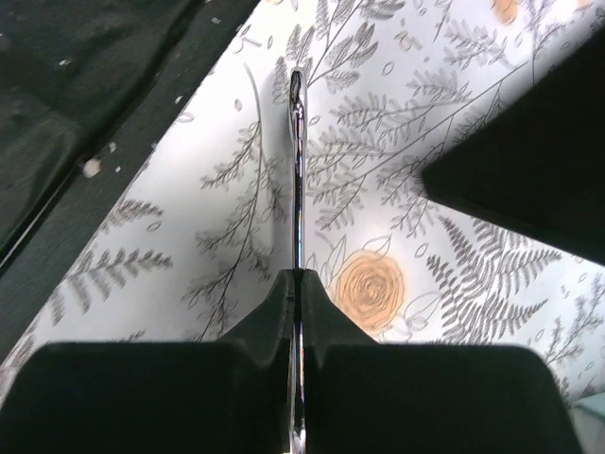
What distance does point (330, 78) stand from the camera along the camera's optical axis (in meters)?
0.163

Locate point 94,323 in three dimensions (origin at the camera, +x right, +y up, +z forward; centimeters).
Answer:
(-7.6, -3.3, 13.3)

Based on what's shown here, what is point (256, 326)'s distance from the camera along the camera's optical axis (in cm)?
8.8

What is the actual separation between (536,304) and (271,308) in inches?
7.71

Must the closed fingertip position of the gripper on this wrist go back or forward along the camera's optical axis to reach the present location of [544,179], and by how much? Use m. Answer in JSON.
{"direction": "back", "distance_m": 0.060}

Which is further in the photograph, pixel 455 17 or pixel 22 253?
pixel 455 17

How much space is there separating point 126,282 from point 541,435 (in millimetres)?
137

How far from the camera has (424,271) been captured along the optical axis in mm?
189

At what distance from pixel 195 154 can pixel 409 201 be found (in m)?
0.104

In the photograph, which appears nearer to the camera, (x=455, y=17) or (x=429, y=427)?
(x=429, y=427)

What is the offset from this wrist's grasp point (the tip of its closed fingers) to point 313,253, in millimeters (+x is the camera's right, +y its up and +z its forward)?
(6, 9, 16)

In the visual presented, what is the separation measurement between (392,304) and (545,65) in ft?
0.551

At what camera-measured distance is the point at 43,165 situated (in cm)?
12.8

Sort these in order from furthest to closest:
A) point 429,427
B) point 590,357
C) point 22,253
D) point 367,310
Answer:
point 590,357
point 367,310
point 22,253
point 429,427

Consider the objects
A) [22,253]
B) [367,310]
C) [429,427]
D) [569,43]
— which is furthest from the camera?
[569,43]

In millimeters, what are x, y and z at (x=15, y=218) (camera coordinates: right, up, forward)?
(-98, 4, 125)

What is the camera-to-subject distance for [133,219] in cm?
13.6

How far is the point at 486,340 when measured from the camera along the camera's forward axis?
0.209m

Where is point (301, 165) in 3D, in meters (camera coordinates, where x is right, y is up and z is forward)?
(-0.001, 0.028, 0.156)

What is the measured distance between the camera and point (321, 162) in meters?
0.164

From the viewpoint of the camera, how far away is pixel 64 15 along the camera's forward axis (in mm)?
127

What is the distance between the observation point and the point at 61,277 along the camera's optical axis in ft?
0.424

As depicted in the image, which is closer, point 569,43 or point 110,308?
point 110,308

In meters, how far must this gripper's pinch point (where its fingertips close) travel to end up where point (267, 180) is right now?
0.043

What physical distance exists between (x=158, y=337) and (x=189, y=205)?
52mm

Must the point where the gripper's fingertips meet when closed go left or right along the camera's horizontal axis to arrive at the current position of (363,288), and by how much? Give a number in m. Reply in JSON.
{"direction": "right", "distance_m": 0.030}
